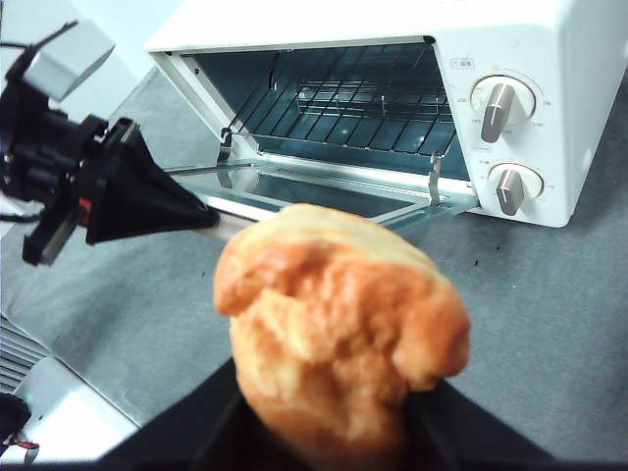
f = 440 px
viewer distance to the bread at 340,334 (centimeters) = 7.7
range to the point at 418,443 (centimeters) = 8.0
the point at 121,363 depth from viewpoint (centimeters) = 48.7
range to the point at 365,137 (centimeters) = 50.1
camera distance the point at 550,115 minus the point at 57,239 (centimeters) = -7.7
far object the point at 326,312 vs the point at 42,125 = point at 42,125
